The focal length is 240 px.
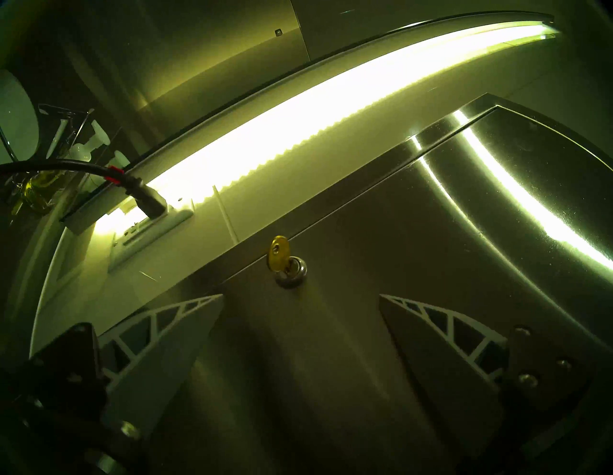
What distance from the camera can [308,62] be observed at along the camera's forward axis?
276 millimetres

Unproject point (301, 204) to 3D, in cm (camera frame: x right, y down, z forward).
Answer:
(-0.1, -2.4, 18.8)

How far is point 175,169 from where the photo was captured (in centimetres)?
28.4

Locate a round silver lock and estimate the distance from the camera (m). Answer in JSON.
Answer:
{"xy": [293, 272], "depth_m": 0.147}

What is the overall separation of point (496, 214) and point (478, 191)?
2.2 cm

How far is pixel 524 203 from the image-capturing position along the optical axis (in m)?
0.13

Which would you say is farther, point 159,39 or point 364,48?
point 159,39

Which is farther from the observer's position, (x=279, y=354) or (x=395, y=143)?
(x=395, y=143)

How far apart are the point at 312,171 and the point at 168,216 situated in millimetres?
167

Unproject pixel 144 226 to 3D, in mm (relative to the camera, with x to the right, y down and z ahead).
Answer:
(-183, -8, 252)

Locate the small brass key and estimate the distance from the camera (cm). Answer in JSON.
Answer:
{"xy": [279, 254], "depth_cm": 13.7}

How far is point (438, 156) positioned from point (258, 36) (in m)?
0.91

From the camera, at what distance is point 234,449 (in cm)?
9.4

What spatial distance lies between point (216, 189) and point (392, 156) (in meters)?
0.19

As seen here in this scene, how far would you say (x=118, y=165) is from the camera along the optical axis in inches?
15.14

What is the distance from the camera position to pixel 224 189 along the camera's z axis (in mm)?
259

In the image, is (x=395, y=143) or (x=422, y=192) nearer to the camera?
(x=422, y=192)

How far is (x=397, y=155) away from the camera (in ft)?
0.62

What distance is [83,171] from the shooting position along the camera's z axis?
7.56 inches
